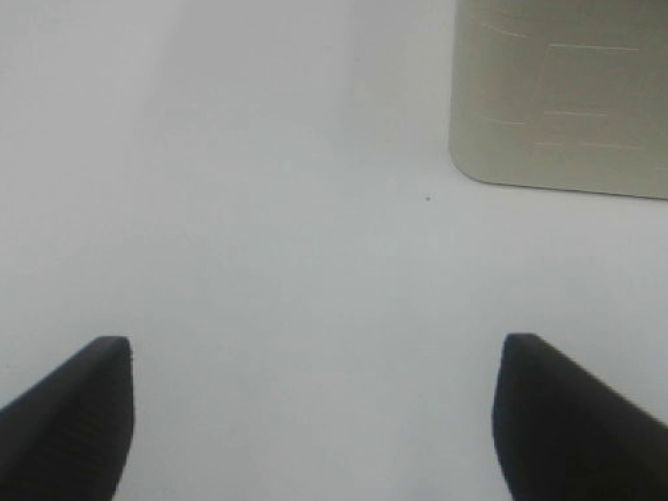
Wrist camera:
Compute the depth of the surface at (120, 396) in camera coordinates. Answer in inches. Answer: 4.4 inches
The surface at (291, 435) is how far from the camera in inches? Answer: 14.3 inches
Along the viewing direction, how far away is the surface at (53, 413) in inches? Answer: 3.5 inches
Is the surface at (30, 157) located more distant from the camera compared to the surface at (301, 348)? True or false? Answer: true
Estimate depth: the surface at (659, 86). Answer in inches. Answer: 14.6 inches
What's the straight distance from the surface at (291, 435) over to the surface at (53, 413) in inches? Answer: 11.2 inches
please estimate depth for the surface at (23, 144)
Answer in inches. Answer: 19.5 inches
